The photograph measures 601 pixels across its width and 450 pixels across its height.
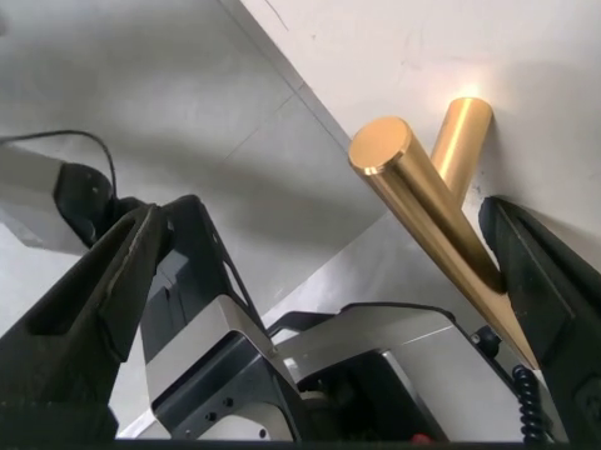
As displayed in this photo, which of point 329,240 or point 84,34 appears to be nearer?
point 84,34

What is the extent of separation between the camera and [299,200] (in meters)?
0.82

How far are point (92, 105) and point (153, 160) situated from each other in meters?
0.12

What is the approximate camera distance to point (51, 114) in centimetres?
58.1

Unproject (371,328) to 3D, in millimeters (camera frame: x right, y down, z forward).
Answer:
(104, 151, 601)

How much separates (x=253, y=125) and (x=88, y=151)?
0.861ft

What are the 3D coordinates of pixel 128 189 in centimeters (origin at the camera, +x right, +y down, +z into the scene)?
(-28.9, -6.0, 68.3)

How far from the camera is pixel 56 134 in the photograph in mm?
602

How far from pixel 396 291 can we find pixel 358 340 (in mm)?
299

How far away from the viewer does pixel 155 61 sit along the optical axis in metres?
0.56

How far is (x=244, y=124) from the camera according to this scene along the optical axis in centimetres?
66.1

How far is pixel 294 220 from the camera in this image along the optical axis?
33.60 inches

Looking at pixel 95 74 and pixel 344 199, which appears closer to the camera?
pixel 95 74

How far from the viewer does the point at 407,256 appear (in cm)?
90.2

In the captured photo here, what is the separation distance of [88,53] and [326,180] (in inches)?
17.50

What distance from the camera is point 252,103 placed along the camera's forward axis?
2.098 ft

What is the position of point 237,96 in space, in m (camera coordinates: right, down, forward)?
(-0.096, -0.197, 0.626)

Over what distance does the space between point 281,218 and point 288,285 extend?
0.783 ft

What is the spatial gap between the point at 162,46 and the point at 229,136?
17.2cm

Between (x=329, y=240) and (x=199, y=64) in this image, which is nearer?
(x=199, y=64)

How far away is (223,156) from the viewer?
692 millimetres
